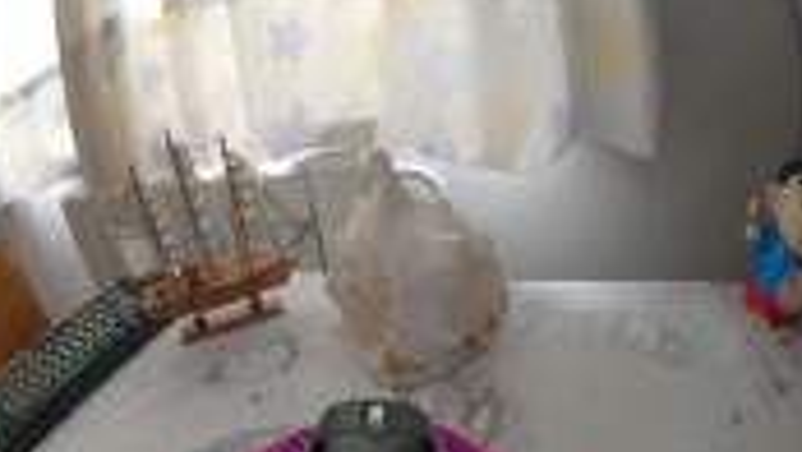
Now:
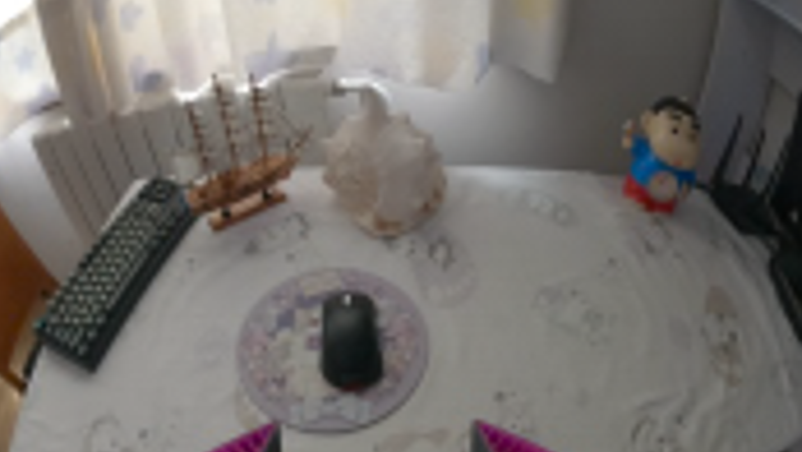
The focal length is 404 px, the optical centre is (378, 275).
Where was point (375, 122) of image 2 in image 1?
[391, 208]
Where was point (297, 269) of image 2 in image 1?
[258, 418]
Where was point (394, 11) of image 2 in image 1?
[440, 65]
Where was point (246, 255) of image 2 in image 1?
[205, 384]
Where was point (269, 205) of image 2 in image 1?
[258, 318]
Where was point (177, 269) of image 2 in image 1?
[126, 383]
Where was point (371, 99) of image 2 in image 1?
[385, 173]
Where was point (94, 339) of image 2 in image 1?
[17, 434]
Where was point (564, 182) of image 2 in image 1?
[673, 297]
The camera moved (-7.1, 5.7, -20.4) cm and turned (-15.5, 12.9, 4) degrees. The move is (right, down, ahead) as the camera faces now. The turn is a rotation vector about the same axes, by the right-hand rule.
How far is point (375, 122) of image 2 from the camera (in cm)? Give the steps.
In image 1: (391, 208)
Lens distortion: small
Corrected for the turn = (391, 208) rotated by (15.5, -12.9, -4) degrees = (286, 87)
Parallax in x = 286 - 375 = -89 px
Pixels from centre = 286 - 378 = -92 px
Depth = (focal length * move right - pixels from centre * move ahead) / parallax = (404 * (-7.1) - (-92) * (-20.4)) / (-89) = (-2868.4 - 1876.8) / (-89) = -4745.2 / (-89) = 53.3 cm
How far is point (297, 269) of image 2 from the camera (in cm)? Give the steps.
In image 1: (258, 418)
Lens distortion: too large to triangulate
Depth ~ 53.8 cm
